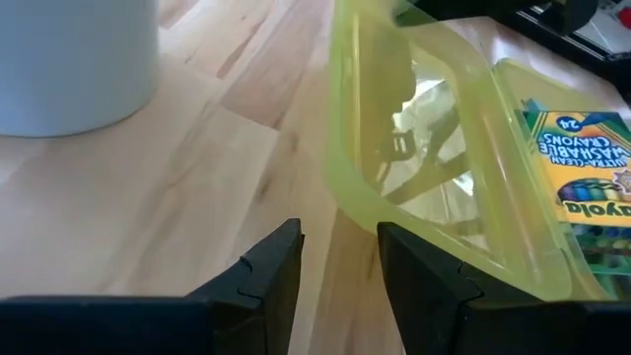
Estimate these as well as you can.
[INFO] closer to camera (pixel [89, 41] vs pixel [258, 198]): pixel [89, 41]
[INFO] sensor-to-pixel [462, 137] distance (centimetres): 25.4
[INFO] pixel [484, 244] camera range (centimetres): 19.8
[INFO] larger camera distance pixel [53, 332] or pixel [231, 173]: pixel [231, 173]
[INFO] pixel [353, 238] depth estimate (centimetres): 16.7
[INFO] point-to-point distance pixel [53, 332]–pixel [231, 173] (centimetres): 13.1
